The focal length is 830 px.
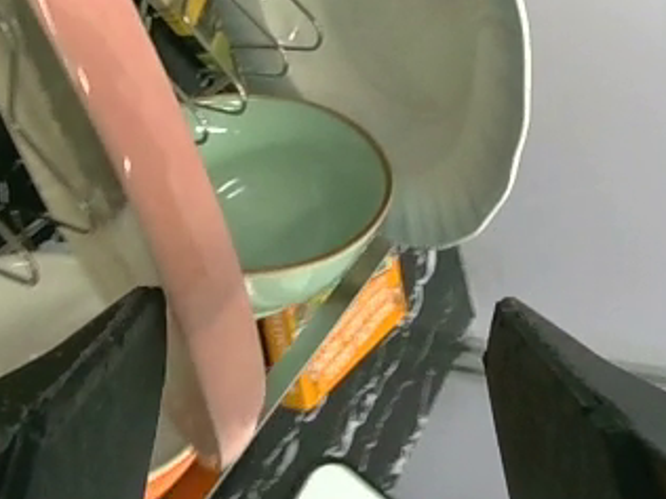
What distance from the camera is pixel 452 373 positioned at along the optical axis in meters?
0.814

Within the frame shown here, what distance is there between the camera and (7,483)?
0.255 feet

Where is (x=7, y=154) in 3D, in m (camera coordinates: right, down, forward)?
(-0.136, -0.040, 0.343)

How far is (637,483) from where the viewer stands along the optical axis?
0.252 ft

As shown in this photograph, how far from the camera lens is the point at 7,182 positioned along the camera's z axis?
344 mm

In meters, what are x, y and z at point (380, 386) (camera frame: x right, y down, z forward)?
(0.037, 0.106, 0.648)

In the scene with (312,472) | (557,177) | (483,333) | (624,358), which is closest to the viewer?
(312,472)

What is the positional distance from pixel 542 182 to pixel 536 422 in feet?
1.846

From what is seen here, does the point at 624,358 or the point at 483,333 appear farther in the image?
the point at 483,333

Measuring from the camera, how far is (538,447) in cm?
11.4

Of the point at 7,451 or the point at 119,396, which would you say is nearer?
the point at 7,451

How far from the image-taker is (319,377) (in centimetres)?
52.7

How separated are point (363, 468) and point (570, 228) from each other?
9.95 inches

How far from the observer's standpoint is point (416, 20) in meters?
0.310

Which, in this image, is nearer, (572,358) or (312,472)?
(572,358)

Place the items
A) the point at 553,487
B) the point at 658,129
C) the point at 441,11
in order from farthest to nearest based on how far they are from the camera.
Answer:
1. the point at 658,129
2. the point at 441,11
3. the point at 553,487

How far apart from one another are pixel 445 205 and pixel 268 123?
0.310 feet

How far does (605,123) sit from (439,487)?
0.340 meters

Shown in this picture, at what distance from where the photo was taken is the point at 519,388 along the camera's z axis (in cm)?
12.5

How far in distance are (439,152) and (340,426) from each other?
32.7 cm

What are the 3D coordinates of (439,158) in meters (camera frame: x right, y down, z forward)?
(0.041, -0.035, 0.318)

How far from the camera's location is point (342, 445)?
0.604 meters
